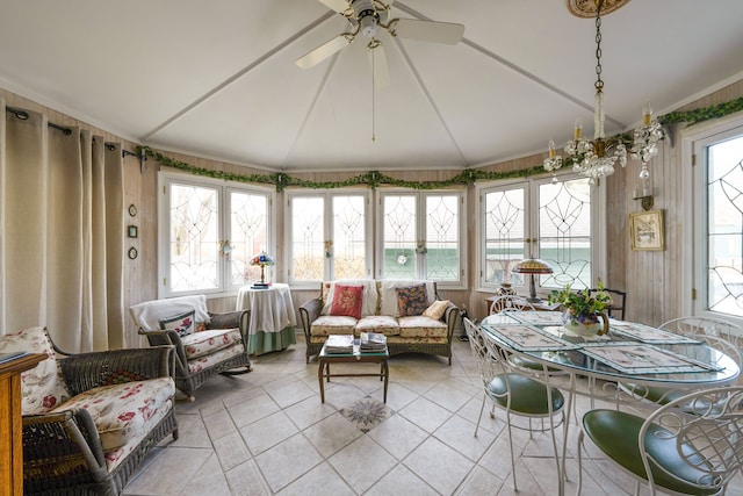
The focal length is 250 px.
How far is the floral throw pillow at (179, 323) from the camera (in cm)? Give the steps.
Edges: (160, 328), (195, 320)
Actual span ≈ 36.9 cm
Span in the image = sqrt((195 - 160)^2 + (328 - 320)^2) = 36 px
Depth = focal length * actual span / span in the image = 250 * 36.9 / 36 = 256.2 cm
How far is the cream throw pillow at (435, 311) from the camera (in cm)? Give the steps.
Edges: (448, 300), (436, 320)
Actual span ≈ 30.9 cm
Span in the image = sqrt((448 - 436)^2 + (320 - 300)^2) = 23 px
Depth = focal length * actual span / span in the image = 250 * 30.9 / 23 = 335.9 cm
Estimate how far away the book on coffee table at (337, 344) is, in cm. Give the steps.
Edges: (324, 344), (354, 344)
Actual span ≈ 26.5 cm
Span in the image = 354 - 324 = 30 px
Depth = focal length * actual span / span in the image = 250 * 26.5 / 30 = 220.8 cm
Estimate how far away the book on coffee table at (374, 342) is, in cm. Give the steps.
Edges: (359, 342), (386, 342)
Actual span ≈ 24.6 cm
Span in the image = 386 - 359 = 27 px
Depth = focal length * actual span / span in the image = 250 * 24.6 / 27 = 227.8 cm
